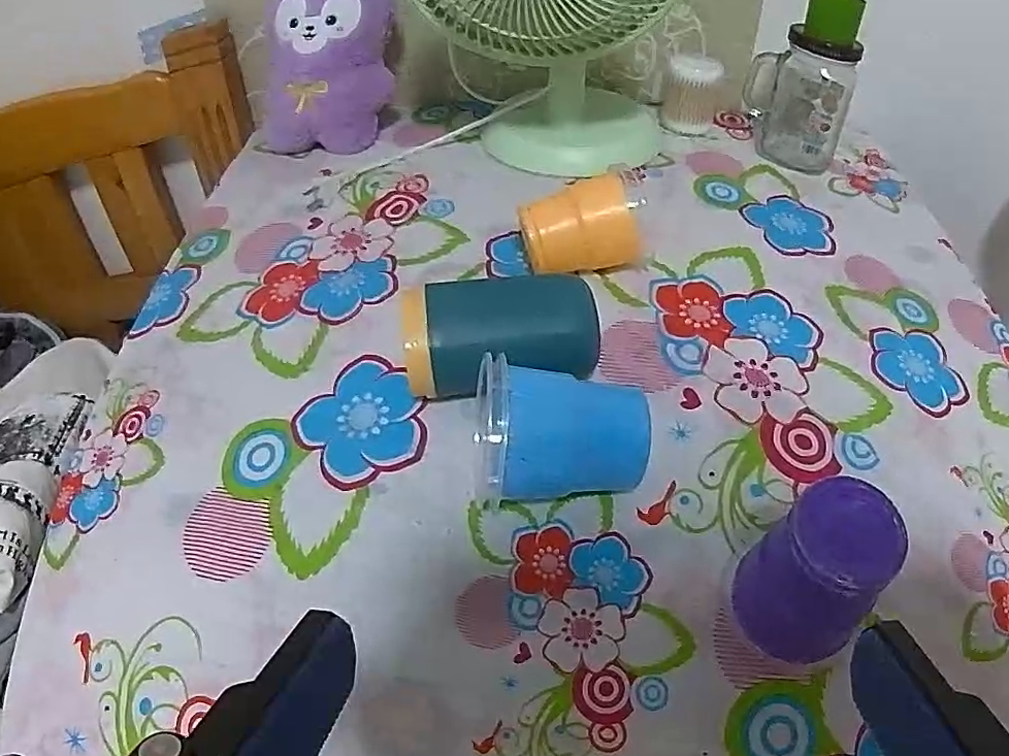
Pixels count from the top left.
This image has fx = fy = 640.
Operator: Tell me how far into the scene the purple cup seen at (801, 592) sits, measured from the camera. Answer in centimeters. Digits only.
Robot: 24.5
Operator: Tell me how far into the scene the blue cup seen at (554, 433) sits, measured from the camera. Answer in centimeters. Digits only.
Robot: 29.0
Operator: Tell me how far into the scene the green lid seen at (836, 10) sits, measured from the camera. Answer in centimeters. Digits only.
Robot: 44.1
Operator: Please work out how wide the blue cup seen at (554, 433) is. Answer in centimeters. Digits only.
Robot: 5.9
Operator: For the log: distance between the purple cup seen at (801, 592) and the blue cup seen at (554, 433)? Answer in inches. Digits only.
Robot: 5.1
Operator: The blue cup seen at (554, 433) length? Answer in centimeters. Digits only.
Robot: 8.3
